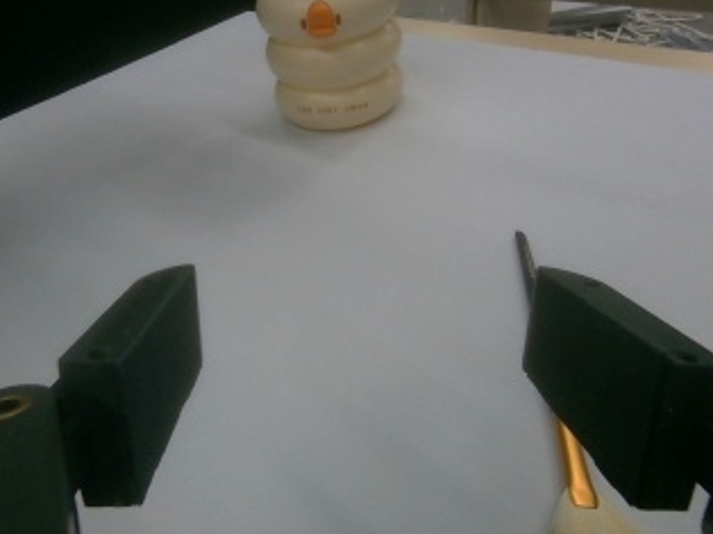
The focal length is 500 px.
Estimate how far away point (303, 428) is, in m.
0.20
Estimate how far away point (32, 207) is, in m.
0.36
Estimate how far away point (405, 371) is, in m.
0.21
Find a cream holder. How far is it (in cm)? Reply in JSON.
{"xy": [330, 26], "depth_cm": 32.0}
